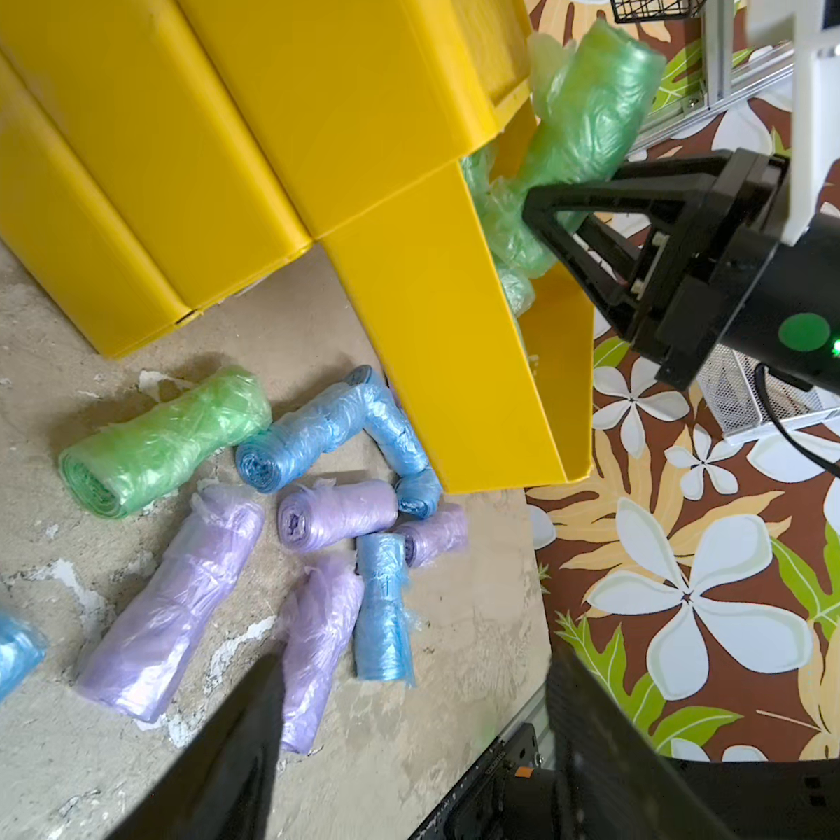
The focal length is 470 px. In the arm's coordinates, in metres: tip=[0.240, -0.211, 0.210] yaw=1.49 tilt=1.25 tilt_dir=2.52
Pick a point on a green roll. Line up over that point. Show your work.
Green roll: pixel (122, 467)
Where the gripper would land: (7, 678)
Offset right in the picture ≈ 0.004 m
Offset up in the picture ≈ 0.079 m
Picture right, in the arm's axes = (cos(yaw), sin(yaw)) = (cos(1.49), sin(1.49)) = (0.081, 0.997)
Picture up, in the arm's axes = (-sin(yaw), cos(yaw)) = (-0.997, 0.081)
Move = offset right × picture right + offset up × picture up = 0.004 × (0.081, 0.997) + 0.079 × (-0.997, 0.081) = (-0.078, 0.010) m
Target = tip + move = (0.240, -0.211) + (-0.078, 0.010) = (0.162, -0.201) m
Distance to move = √((-0.078)² + 0.010²) = 0.079 m
Already lined up (within 0.02 m)? 0.079 ≥ 0.02, so no
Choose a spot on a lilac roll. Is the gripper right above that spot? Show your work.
Lilac roll: pixel (136, 666)
Where the gripper would land: (7, 678)
Offset right in the picture ≈ 0.034 m
Offset up in the picture ≈ 0.004 m
Picture right, in the arm's axes = (cos(yaw), sin(yaw)) = (cos(1.49), sin(1.49)) = (0.081, 0.997)
Picture up, in the arm's axes = (-sin(yaw), cos(yaw)) = (-0.997, 0.081)
Move = offset right × picture right + offset up × picture up = 0.034 × (0.081, 0.997) + 0.004 × (-0.997, 0.081) = (-0.001, 0.034) m
Target = tip + move = (0.240, -0.211) + (-0.001, 0.034) = (0.239, -0.177) m
Distance to move = √((-0.001)² + 0.034²) = 0.034 m
Lined up (within 0.02 m)? 0.034 ≥ 0.02, so no
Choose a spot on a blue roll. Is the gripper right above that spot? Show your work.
Blue roll: pixel (383, 654)
Where the gripper would land: (7, 678)
Offset right in the picture ≈ 0.212 m
Offset up in the picture ≈ 0.013 m
Picture right, in the arm's axes = (cos(yaw), sin(yaw)) = (cos(1.49), sin(1.49)) = (0.081, 0.997)
Picture up, in the arm's axes = (-sin(yaw), cos(yaw)) = (-0.997, 0.081)
Move = offset right × picture right + offset up × picture up = 0.212 × (0.081, 0.997) + 0.013 × (-0.997, 0.081) = (0.004, 0.212) m
Target = tip + move = (0.240, -0.211) + (0.004, 0.212) = (0.244, 0.001) m
Distance to move = √(0.004² + 0.212²) = 0.212 m
Lined up (within 0.02 m)? 0.212 ≥ 0.02, so no
